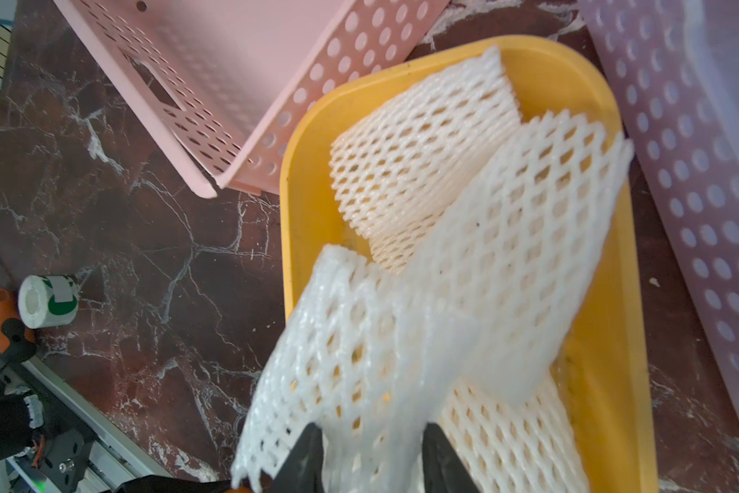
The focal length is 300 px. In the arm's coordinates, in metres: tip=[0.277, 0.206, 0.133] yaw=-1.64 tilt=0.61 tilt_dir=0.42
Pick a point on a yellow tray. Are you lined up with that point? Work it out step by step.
Yellow tray: pixel (556, 79)
Going straight down, the gripper lands at: (371, 439)
Gap right in the picture ~ 0.068 m
Gap up in the picture ~ 0.133 m
Picture right, in the arm's axes = (cos(yaw), sin(yaw)) = (cos(-1.64), sin(-1.64)) = (-0.069, -0.998)
Picture up, in the arm's axes = (-sin(yaw), cos(yaw)) = (0.998, -0.069)
Move = gap right * picture right + gap up * picture up = 0.068 * (-0.069, -0.998) + 0.133 * (0.998, -0.069) = (0.128, -0.077) m
New position = tip + move = (0.277, 0.206) + (0.128, -0.077) = (0.405, 0.129) m
Length of the move = sqrt(0.128**2 + (-0.077)**2) = 0.149 m
Lined up (within 0.02 m)? 0.149 >= 0.02, so no
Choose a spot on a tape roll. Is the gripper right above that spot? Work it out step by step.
Tape roll: pixel (49, 293)
Going straight down, the gripper lands at: (371, 439)
Gap right in the picture ~ -0.396 m
Gap up in the picture ~ 0.035 m
Picture right, in the arm's axes = (cos(yaw), sin(yaw)) = (cos(-1.64), sin(-1.64)) = (-0.069, -0.998)
Picture up, in the arm's axes = (-sin(yaw), cos(yaw)) = (0.998, -0.069)
Move = gap right * picture right + gap up * picture up = -0.396 * (-0.069, -0.998) + 0.035 * (0.998, -0.069) = (0.062, 0.393) m
New position = tip + move = (0.277, 0.206) + (0.062, 0.393) = (0.339, 0.599) m
Length of the move = sqrt(0.062**2 + 0.393**2) = 0.398 m
Lined up (within 0.02 m)? 0.398 >= 0.02, so no
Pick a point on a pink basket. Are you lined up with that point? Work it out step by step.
Pink basket: pixel (220, 70)
Going straight down, the gripper lands at: (371, 439)
Gap right in the picture ~ -0.184 m
Gap up in the picture ~ 0.227 m
Picture right, in the arm's axes = (cos(yaw), sin(yaw)) = (cos(-1.64), sin(-1.64)) = (-0.069, -0.998)
Picture up, in the arm's axes = (-sin(yaw), cos(yaw)) = (0.998, -0.069)
Move = gap right * picture right + gap up * picture up = -0.184 * (-0.069, -0.998) + 0.227 * (0.998, -0.069) = (0.239, 0.168) m
New position = tip + move = (0.277, 0.206) + (0.239, 0.168) = (0.516, 0.374) m
Length of the move = sqrt(0.239**2 + 0.168**2) = 0.292 m
Lined up (within 0.02 m)? 0.292 >= 0.02, so no
